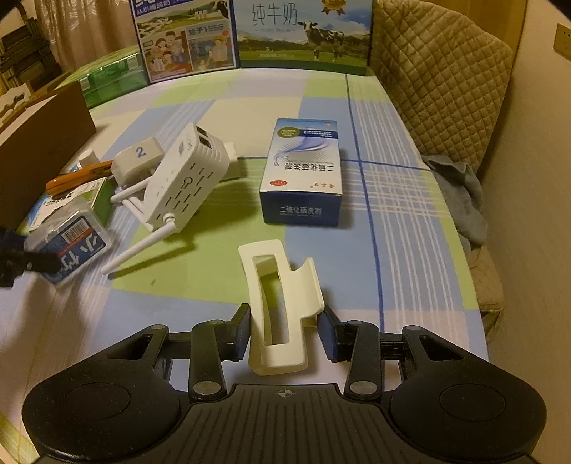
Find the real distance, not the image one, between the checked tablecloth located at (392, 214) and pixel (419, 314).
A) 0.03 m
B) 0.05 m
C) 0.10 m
C

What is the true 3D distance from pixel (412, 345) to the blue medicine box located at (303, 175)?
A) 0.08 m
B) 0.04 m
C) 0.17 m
C

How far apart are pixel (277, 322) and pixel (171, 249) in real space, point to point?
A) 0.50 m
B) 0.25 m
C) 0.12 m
C

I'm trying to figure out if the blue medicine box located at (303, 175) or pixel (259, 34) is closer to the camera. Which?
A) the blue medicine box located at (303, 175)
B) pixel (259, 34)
A

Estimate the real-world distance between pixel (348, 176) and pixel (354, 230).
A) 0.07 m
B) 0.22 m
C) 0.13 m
A

